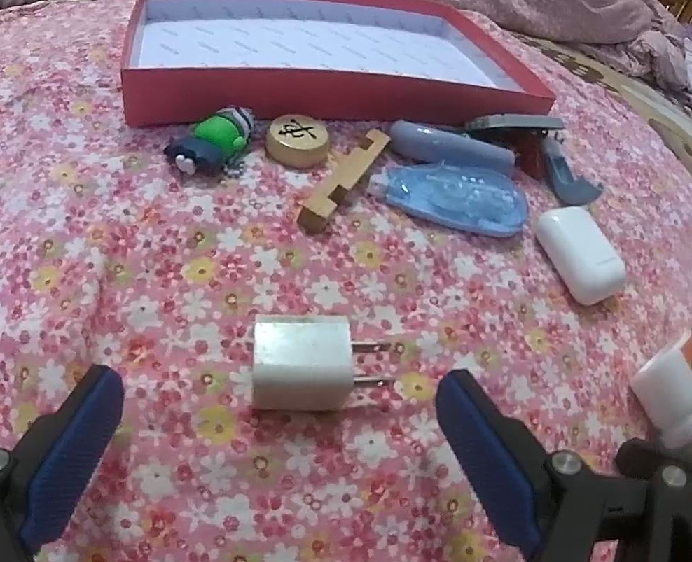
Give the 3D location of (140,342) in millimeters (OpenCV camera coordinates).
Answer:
(-69, 22, 133)

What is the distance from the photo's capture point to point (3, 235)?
0.452 ft

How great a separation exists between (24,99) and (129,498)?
0.740 feet

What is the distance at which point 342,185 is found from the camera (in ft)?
0.599

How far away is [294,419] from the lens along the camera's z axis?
13.0cm

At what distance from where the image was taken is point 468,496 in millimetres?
126

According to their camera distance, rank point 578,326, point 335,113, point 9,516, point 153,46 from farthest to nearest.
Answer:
1. point 153,46
2. point 335,113
3. point 578,326
4. point 9,516

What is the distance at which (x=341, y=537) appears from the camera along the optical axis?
0.112 metres

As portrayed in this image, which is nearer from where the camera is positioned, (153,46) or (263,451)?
(263,451)

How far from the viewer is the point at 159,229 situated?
158 mm

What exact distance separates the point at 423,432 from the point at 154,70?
190 mm

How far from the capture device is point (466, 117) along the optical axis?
9.86 inches

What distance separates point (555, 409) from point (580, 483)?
3.76 inches

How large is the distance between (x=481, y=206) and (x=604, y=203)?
0.126 m

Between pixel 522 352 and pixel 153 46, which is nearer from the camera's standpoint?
pixel 522 352

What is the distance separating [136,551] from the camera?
94 millimetres

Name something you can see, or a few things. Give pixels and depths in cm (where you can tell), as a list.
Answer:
- pink floral quilt (15, 210): 14.6 cm
- carved character (296, 140): 19.2 cm
- grey-lavender cylindrical case (452, 145): 21.0 cm
- transparent blue correction-tape dispenser (456, 199)
- notched wooden block (340, 185): 18.2 cm
- white rounded earbud case (580, 255): 18.8 cm

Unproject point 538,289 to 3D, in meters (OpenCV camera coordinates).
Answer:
(0.093, 0.005, 0.192)
